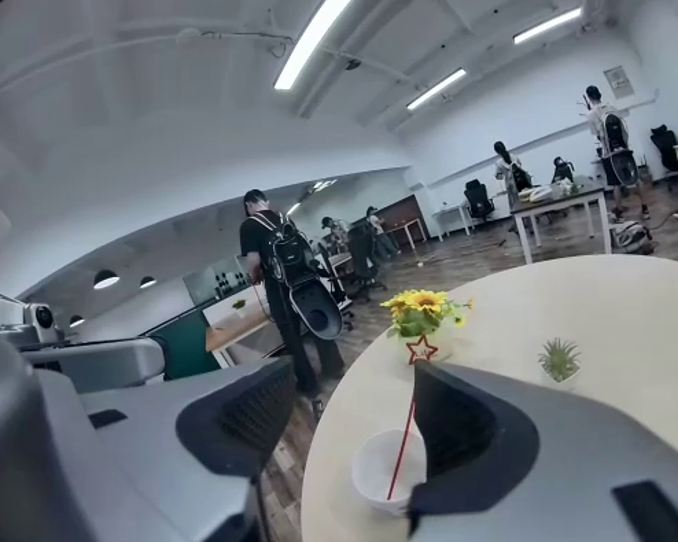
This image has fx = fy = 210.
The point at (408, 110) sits 12 feet from the camera.
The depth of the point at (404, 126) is 14 feet.
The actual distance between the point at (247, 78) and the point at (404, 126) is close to 12 feet.
